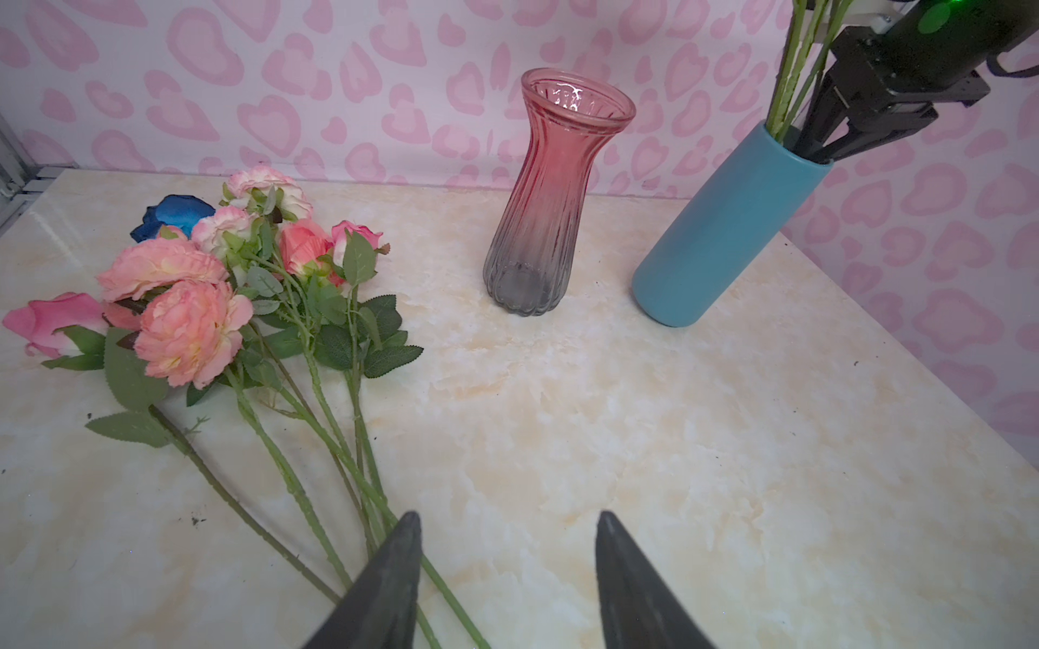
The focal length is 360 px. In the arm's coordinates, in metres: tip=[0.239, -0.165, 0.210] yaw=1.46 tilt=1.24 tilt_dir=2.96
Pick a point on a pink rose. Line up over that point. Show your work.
Pink rose: pixel (189, 341)
Where the gripper would land: (438, 632)
Error right in the picture ≈ -0.190 m
Error up in the picture ≈ 0.136 m
Picture right, in the arm's axes = (cos(yaw), sin(yaw)) = (cos(1.46), sin(1.46)) = (0.111, 0.994)
Picture up, in the arm's axes = (-sin(yaw), cos(yaw)) = (-0.994, 0.111)
Move = error right × picture right + error up × picture up = -0.190 × (0.111, 0.994) + 0.136 × (-0.994, 0.111) = (-0.156, -0.174) m
New position = tip + move = (0.239, -0.165) + (-0.156, -0.174) = (0.083, -0.339) m
Distance to move = √((-0.156)² + (-0.174)²) = 0.234 m
Lined up before the move (within 0.02 m)? 0.234 ≥ 0.02, so no
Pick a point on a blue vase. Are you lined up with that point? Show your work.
Blue vase: pixel (748, 199)
Where the gripper would land: (438, 632)
Error right in the picture ≈ 0.246 m
Error up in the picture ≈ 0.291 m
Picture right, in the arm's axes = (cos(yaw), sin(yaw)) = (cos(1.46), sin(1.46)) = (0.111, 0.994)
Picture up, in the arm's axes = (-sin(yaw), cos(yaw)) = (-0.994, 0.111)
Move = error right × picture right + error up × picture up = 0.246 × (0.111, 0.994) + 0.291 × (-0.994, 0.111) = (-0.262, 0.277) m
New position = tip + move = (0.239, -0.165) + (-0.262, 0.277) = (-0.023, 0.112) m
Distance to move = √((-0.262)² + 0.277²) = 0.381 m
Lined up (within 0.02 m)? 0.381 ≥ 0.02, so no
